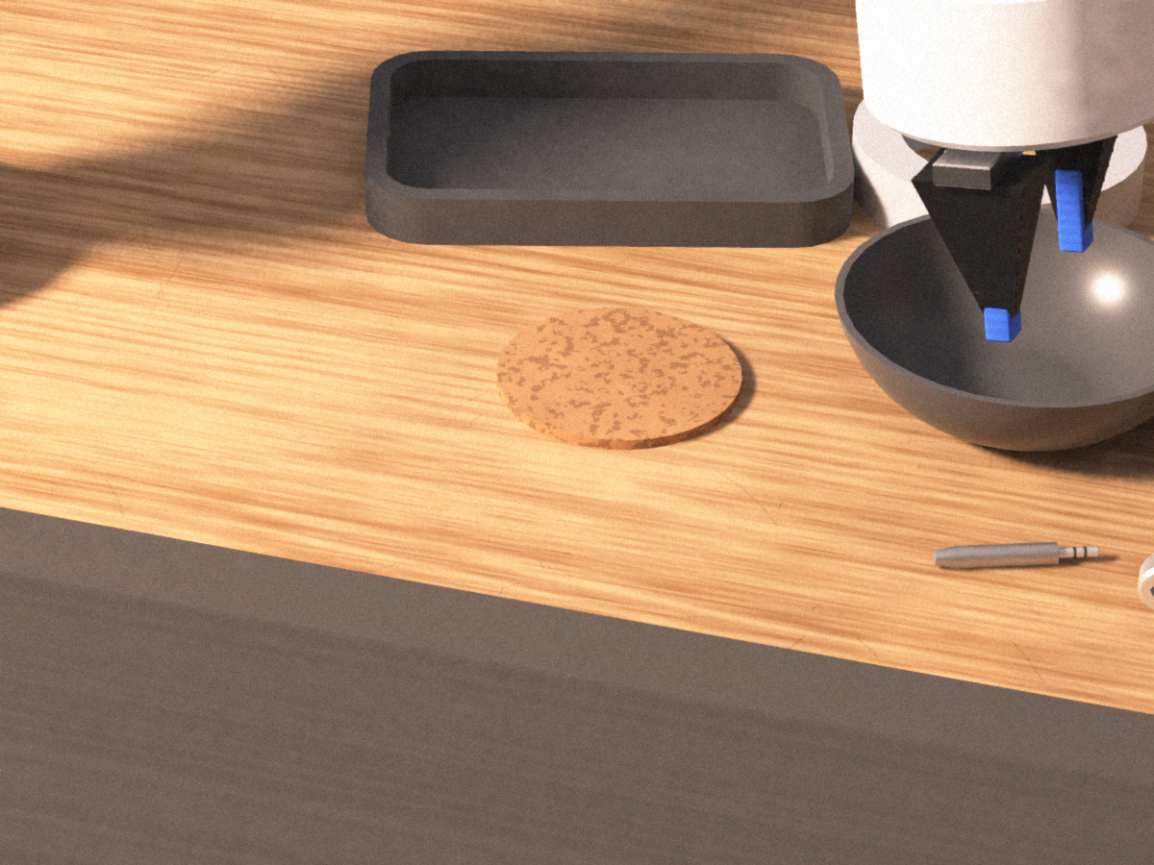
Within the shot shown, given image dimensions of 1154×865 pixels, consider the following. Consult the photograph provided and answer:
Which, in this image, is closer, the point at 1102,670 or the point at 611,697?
the point at 611,697

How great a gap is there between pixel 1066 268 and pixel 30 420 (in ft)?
1.212

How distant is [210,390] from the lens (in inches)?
48.91

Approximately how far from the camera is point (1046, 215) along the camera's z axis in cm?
127.6

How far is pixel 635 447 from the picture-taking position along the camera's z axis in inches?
47.88

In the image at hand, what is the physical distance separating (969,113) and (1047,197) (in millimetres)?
459

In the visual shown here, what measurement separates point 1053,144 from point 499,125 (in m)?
0.554

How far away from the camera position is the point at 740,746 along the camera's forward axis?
0.667 meters

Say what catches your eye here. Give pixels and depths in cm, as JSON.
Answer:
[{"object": "bowl", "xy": [1048, 359], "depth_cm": 126.2}, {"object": "plug", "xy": [1008, 555], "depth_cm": 115.9}]

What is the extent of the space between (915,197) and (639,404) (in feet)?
0.520

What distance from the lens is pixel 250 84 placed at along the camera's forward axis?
4.688 feet

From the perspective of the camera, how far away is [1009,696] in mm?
667

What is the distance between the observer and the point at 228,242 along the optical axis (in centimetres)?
132.6

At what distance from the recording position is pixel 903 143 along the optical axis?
134.9cm

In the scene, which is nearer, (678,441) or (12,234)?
(678,441)

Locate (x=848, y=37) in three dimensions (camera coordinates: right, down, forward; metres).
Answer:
(0.112, -0.163, 1.473)

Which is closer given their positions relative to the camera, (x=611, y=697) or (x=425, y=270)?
(x=611, y=697)

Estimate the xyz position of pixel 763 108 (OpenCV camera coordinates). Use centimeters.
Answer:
(7.4, -12.8, 141.4)
